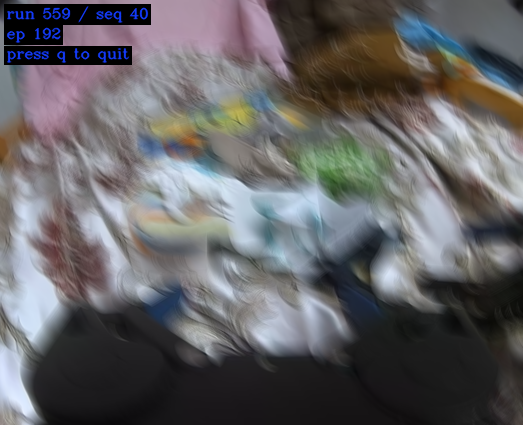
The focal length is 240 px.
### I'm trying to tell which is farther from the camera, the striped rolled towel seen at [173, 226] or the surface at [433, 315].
The striped rolled towel seen at [173, 226]

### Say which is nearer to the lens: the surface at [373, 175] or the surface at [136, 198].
The surface at [136, 198]

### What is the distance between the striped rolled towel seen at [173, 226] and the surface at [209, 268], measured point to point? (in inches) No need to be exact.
2 inches

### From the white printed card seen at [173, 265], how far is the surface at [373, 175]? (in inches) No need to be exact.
10 inches

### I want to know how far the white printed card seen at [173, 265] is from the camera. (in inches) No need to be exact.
8 inches

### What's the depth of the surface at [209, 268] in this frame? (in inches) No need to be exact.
9 inches

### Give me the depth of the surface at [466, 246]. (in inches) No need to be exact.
8 inches

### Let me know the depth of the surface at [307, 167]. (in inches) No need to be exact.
12 inches

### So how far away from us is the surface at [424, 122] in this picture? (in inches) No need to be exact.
15 inches

